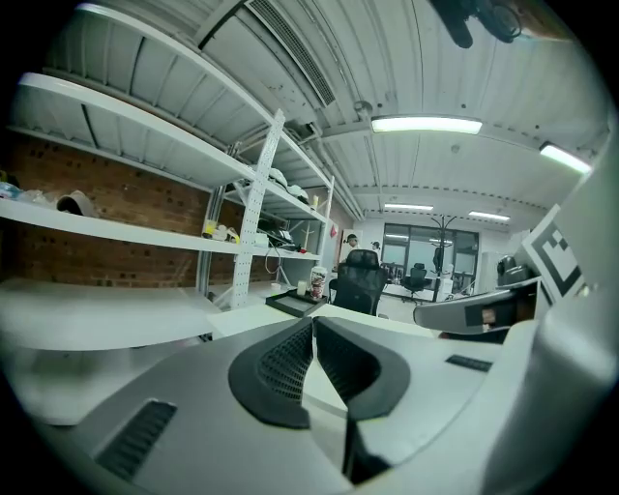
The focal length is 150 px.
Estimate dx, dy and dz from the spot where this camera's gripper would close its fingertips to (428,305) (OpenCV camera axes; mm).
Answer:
(120, 12, 20)

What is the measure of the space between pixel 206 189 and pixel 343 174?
2.895 meters

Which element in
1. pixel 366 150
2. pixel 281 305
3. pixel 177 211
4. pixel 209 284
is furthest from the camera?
pixel 366 150

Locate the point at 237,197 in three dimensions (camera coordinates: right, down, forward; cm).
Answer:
(-68.2, -44.7, 121.1)

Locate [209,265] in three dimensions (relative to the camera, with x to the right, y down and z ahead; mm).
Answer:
(-873, 159, 1088)

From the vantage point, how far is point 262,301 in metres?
1.091

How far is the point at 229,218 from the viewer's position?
4.253 feet

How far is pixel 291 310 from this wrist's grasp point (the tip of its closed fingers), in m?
0.564

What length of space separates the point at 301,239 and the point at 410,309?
3.338m

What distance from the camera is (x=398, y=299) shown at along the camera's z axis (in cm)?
401.4

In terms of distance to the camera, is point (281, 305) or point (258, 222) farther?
point (258, 222)

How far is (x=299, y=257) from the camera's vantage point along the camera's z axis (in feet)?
4.108

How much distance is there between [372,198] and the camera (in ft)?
13.318

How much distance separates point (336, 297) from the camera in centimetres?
145.0

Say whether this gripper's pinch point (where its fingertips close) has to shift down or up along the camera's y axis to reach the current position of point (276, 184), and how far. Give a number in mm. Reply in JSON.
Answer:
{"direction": "up", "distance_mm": 496}

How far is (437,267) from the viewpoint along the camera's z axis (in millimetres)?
1428

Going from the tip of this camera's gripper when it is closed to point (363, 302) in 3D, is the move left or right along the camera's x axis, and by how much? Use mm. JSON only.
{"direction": "right", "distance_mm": 483}

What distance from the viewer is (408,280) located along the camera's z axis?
396.9 cm

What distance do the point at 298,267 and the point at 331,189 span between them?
1025 millimetres

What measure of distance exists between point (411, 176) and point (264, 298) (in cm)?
339.0

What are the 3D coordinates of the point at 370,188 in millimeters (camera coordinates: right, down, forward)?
(1458, -1471, 3379)

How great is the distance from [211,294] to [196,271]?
0.804ft

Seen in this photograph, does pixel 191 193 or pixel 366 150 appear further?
pixel 366 150

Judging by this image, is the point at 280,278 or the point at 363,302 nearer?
the point at 363,302

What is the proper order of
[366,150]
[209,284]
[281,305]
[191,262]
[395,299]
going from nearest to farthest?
[281,305]
[191,262]
[209,284]
[366,150]
[395,299]

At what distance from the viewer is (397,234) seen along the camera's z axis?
475.2cm

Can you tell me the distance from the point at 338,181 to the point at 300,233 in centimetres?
159.0
